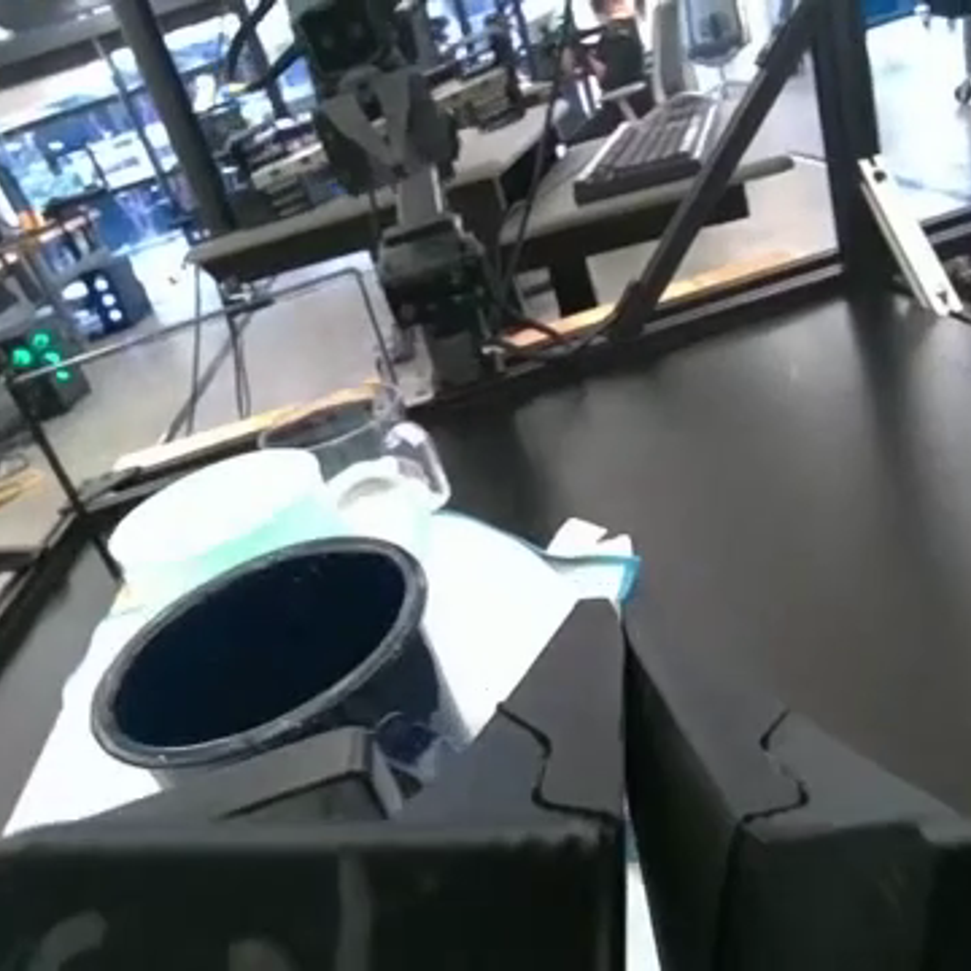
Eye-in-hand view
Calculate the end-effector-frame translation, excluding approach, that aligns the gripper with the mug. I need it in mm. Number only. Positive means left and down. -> (104, 98)
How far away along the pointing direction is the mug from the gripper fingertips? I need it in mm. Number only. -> 168
